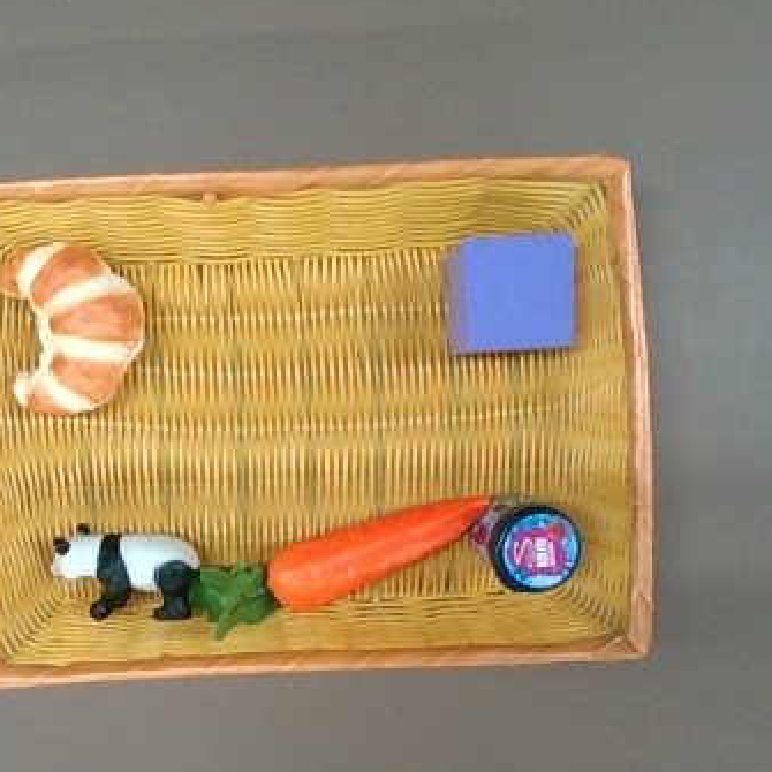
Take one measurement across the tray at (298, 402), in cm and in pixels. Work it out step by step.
Physical span ≈ 27.7 cm
Opposite edges: (275, 171), (299, 668)
Span in pixels = √((299 - 275)² + (668 - 171)²) = 498 px
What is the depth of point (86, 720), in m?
0.581
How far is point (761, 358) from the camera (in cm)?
56.0
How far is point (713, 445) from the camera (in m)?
0.565
